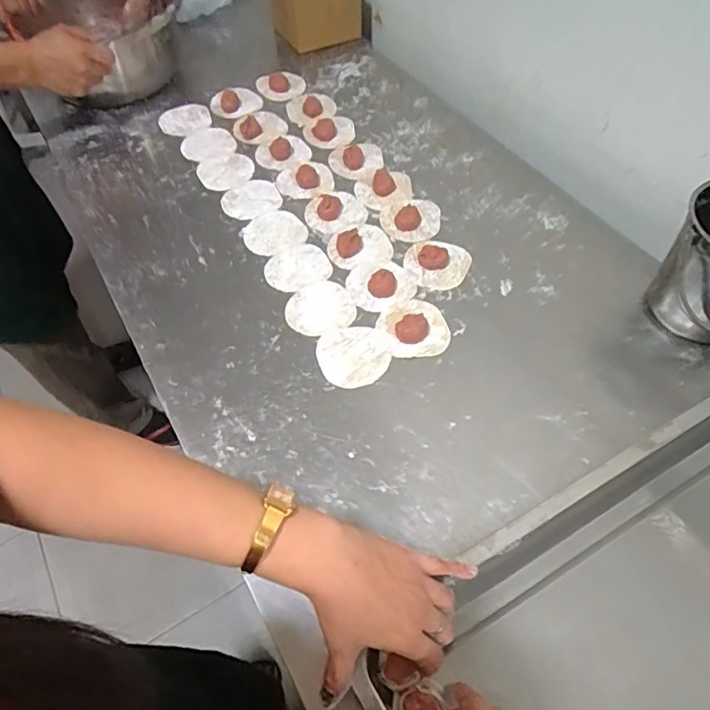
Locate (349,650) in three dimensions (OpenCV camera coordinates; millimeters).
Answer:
(-4, 201, 358)

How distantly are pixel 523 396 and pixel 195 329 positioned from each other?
0.386m

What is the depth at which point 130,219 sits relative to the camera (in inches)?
29.81

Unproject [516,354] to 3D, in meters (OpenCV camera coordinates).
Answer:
(0.180, 0.000, 0.591)

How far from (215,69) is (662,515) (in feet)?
3.342

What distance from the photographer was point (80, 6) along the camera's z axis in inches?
36.69

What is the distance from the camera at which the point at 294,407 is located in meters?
0.565

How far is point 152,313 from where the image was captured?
648 millimetres

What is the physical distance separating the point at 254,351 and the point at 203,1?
0.785m

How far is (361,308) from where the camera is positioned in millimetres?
639

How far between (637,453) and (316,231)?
46.1 cm

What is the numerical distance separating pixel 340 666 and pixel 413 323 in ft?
1.147

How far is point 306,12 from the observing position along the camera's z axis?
0.896 metres

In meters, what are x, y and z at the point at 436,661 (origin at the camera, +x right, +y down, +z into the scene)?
(0.060, 0.224, 0.385)

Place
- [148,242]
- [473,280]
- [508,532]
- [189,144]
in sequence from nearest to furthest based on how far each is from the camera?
[508,532]
[473,280]
[148,242]
[189,144]

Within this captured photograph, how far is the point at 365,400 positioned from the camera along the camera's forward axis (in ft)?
1.861

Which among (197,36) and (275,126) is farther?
(197,36)

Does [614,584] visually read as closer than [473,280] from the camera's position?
Yes

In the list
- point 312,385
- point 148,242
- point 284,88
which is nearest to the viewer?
point 312,385

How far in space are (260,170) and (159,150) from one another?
0.172 m

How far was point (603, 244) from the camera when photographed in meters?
0.679

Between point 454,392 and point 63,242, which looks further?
point 63,242

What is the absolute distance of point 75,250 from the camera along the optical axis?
120.1 centimetres
